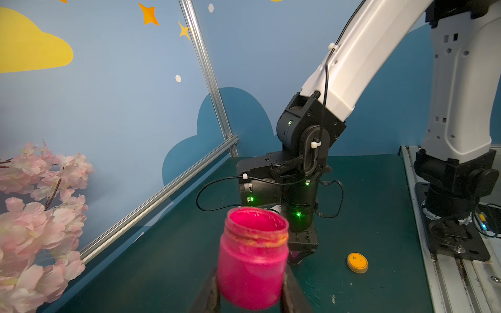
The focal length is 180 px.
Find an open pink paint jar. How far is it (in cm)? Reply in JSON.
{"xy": [253, 257], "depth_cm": 6.7}
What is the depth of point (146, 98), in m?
0.583
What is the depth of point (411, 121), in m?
0.538
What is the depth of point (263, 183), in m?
0.254
